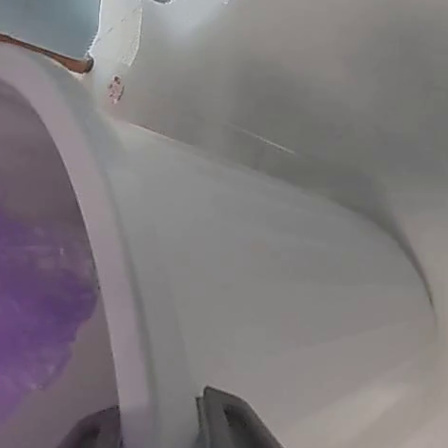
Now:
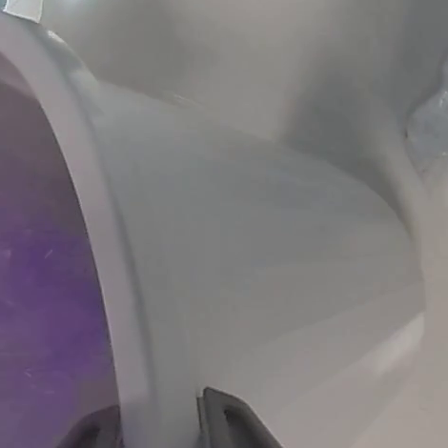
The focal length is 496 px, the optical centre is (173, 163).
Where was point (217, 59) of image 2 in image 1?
[400, 117]
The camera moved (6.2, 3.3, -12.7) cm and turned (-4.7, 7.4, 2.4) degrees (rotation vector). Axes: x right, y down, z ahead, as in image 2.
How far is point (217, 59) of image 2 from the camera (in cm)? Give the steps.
Match in image 1: (400, 117)
Lens distortion: too large to triangulate
Estimated depth ≈ 43.4 cm
